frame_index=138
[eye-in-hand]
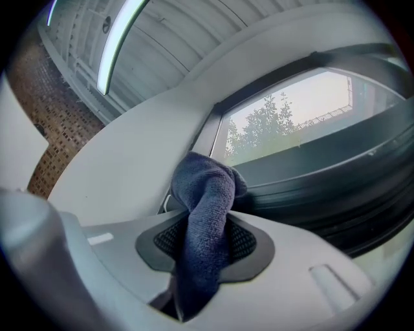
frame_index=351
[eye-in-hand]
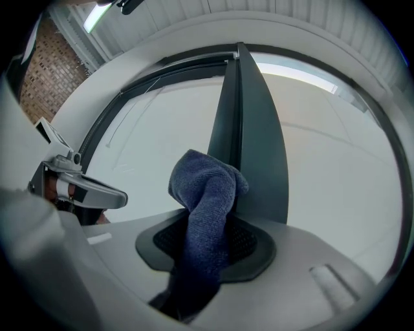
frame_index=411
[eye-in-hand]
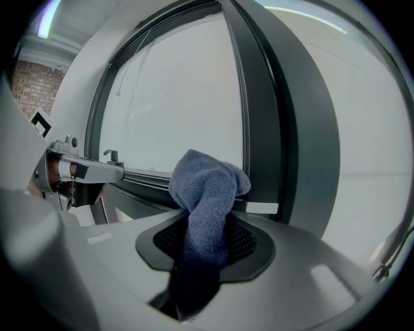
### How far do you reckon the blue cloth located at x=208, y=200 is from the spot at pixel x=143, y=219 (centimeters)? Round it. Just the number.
5

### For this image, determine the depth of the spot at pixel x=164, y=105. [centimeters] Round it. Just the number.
23

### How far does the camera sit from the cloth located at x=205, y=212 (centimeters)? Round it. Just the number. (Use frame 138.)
8

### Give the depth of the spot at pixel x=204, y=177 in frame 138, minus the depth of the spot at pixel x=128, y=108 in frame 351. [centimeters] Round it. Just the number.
-41

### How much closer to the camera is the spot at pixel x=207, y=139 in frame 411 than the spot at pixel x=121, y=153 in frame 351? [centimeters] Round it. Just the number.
12

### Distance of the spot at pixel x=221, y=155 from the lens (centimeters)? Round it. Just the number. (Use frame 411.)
19

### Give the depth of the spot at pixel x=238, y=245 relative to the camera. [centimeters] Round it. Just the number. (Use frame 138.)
7

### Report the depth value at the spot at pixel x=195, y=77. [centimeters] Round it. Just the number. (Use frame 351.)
41

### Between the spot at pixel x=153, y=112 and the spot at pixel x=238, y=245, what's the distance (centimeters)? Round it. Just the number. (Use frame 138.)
45

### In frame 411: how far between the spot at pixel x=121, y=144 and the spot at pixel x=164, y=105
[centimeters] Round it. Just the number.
25

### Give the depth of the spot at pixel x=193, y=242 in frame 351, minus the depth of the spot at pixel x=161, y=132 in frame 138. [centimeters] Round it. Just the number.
-27

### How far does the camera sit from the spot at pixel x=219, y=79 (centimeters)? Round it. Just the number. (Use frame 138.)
61

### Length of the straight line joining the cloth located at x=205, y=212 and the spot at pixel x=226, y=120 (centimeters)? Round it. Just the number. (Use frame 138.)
74

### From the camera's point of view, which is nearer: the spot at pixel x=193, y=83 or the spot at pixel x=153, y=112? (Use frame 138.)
spot at pixel x=153, y=112

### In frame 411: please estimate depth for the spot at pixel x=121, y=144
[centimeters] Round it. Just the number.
31

